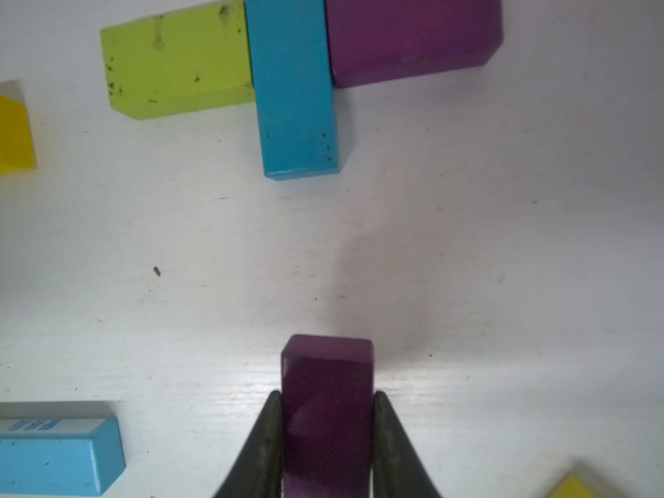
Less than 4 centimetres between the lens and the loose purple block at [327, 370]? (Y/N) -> N
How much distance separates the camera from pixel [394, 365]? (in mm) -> 126 millimetres
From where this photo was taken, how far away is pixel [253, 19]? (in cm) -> 10.4 centimetres
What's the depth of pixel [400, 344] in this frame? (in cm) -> 12.4 centimetres
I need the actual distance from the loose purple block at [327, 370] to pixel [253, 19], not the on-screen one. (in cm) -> 12.0 centimetres
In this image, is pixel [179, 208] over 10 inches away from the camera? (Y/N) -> N
